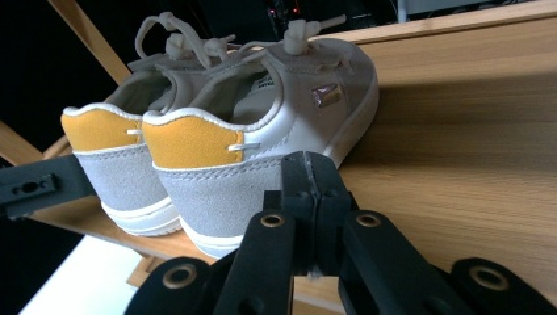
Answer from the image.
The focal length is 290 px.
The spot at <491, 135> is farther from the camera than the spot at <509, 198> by 23 mm.
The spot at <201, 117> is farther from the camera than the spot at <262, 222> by 38 mm.
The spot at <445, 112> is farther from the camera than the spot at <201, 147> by 43 mm.
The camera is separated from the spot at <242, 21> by 1471 mm.
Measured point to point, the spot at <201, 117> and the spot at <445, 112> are 131 mm apart.
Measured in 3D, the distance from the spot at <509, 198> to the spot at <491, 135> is 37 mm.
